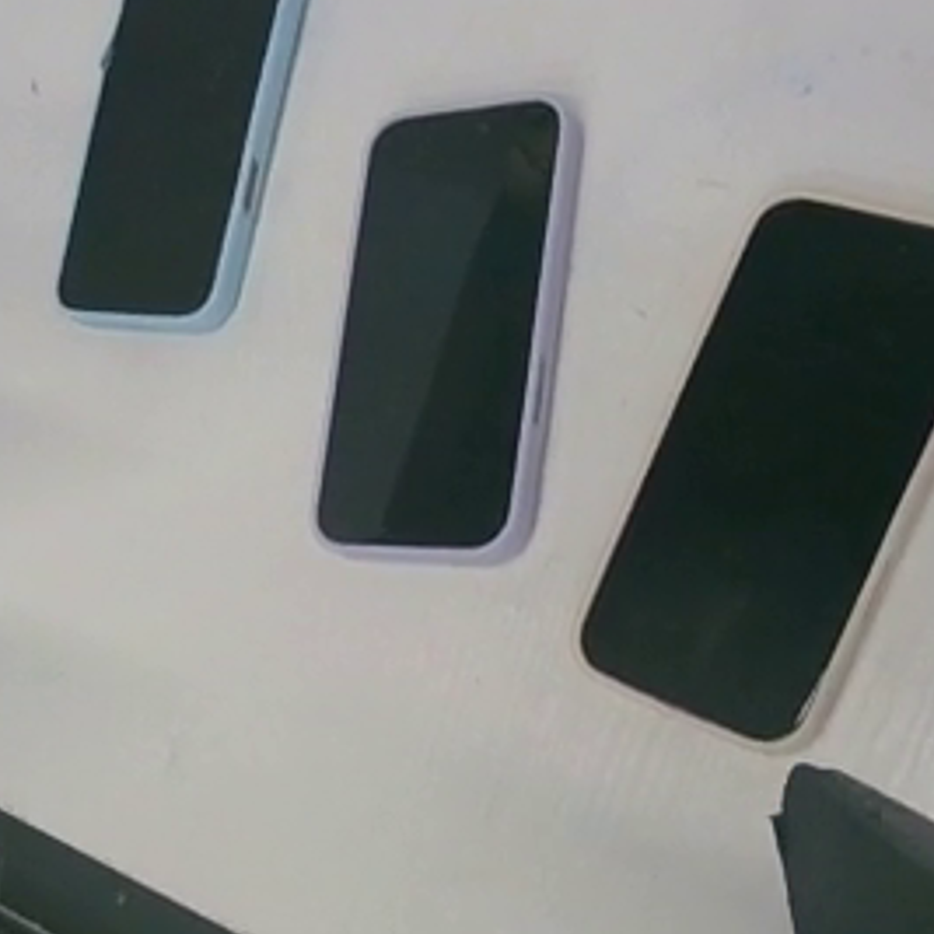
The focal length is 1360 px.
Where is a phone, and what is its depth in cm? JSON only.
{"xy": [834, 351], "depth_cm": 37.5}
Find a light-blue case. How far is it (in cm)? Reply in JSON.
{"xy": [250, 180], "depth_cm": 49.1}
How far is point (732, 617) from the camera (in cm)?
37.6
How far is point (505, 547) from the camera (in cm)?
41.5
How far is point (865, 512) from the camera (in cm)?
36.4
